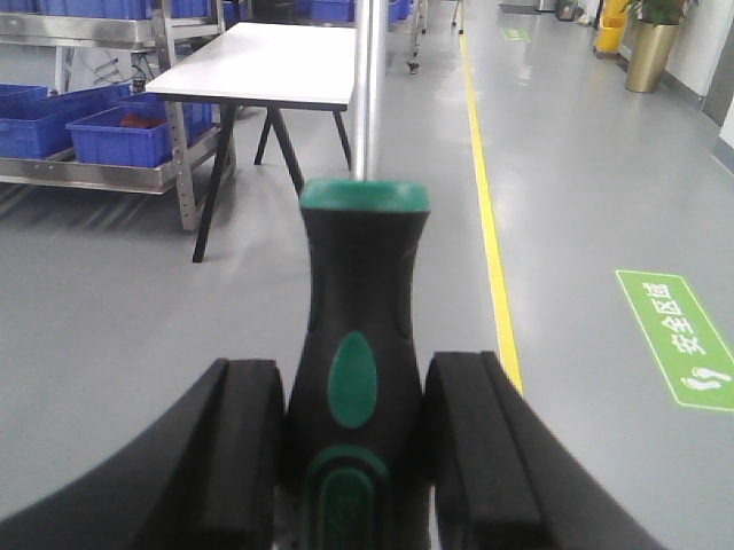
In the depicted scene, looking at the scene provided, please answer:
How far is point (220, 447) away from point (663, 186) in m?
3.362

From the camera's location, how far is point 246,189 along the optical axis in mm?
2800

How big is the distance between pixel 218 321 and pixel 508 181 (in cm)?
175.0

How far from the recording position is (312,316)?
11.0 cm

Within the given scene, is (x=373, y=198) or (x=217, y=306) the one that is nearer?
(x=373, y=198)

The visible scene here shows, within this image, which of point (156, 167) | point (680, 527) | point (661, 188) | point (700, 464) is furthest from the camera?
point (661, 188)

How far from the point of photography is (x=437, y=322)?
75.96 inches

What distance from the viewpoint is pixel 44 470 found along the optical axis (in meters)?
1.377

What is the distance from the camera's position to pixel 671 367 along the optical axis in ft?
5.876

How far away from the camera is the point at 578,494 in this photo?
0.071 metres

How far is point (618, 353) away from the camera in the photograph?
1835mm

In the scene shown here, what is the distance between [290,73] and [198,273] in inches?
31.80

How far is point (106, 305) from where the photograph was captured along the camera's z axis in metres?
1.953

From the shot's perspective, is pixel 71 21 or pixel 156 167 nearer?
pixel 71 21

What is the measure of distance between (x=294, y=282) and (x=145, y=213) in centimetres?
87.9

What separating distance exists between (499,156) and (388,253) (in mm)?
3309

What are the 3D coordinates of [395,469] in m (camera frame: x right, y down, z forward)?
(0.006, 0.036, 0.093)

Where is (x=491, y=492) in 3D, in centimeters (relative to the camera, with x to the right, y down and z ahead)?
(1.7, 3.0, 7.2)

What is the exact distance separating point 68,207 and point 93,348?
1058 mm

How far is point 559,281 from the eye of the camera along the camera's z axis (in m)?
2.177

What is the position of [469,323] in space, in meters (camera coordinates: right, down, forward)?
(0.387, 0.251, 1.931)

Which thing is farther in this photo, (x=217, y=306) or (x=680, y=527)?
(x=217, y=306)

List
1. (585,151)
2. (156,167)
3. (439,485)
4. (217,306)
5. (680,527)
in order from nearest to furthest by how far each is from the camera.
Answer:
1. (439,485)
2. (680,527)
3. (217,306)
4. (156,167)
5. (585,151)
